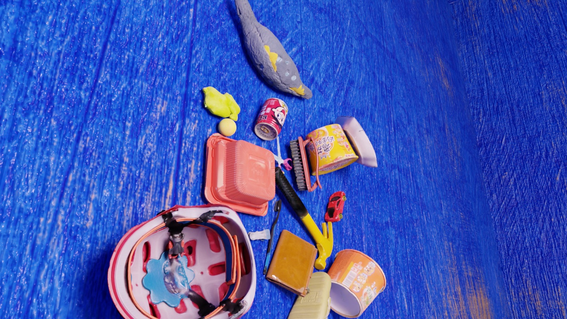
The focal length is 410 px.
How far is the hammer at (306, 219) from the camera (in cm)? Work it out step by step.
Edges: (277, 167), (324, 269)
Physical size across the line of sight ≈ 28.7 cm
Apparent size = √((324 - 277)² + (269 - 167)²) = 112 px
Distance from the camera = focal length · physical size / apparent size = 410 · 28.7 / 112 = 105.1 cm
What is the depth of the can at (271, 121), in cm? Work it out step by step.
Edges: (279, 98), (262, 139)
Physical size across the line of sight ≈ 11.1 cm
Apparent size = √((279 - 262)² + (139 - 98)²) = 44 px
Distance from the camera = focal length · physical size / apparent size = 410 · 11.1 / 44 = 103.4 cm
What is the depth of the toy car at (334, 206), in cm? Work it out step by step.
Edges: (339, 191), (332, 221)
Physical size across the line of sight ≈ 9.0 cm
Apparent size = √((339 - 332)² + (221 - 191)²) = 31 px
Distance from the camera = focal length · physical size / apparent size = 410 · 9.0 / 31 = 119.0 cm
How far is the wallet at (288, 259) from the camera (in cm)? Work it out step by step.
Edges: (302, 239), (285, 288)
Physical size across the line of sight ≈ 12.3 cm
Apparent size = √((302 - 285)² + (288 - 239)²) = 52 px
Distance from the camera = focal length · physical size / apparent size = 410 · 12.3 / 52 = 97.0 cm
